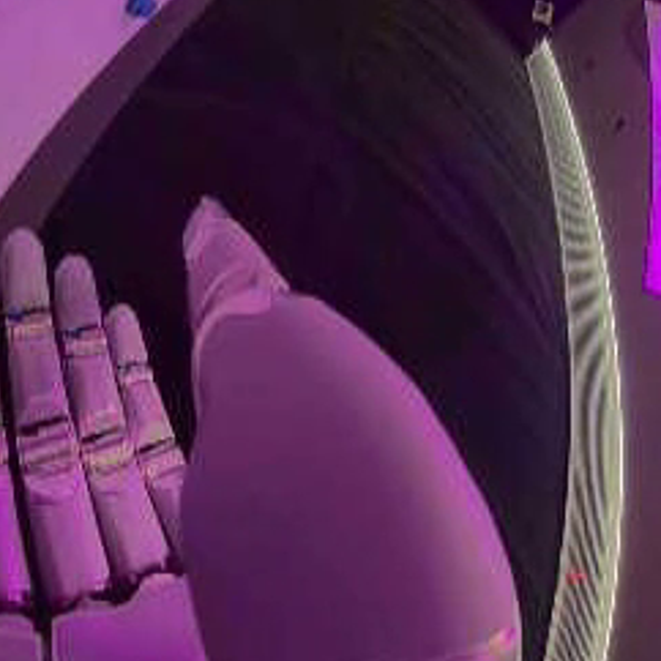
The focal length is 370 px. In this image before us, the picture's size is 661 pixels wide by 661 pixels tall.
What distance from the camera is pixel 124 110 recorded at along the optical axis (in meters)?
0.352

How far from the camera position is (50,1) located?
138mm

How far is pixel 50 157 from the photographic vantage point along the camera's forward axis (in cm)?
23.8

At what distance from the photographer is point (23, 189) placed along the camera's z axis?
0.700 ft

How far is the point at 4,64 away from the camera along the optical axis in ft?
0.410

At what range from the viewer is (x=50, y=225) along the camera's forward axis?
27.8 centimetres

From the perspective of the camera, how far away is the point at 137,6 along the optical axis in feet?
0.768
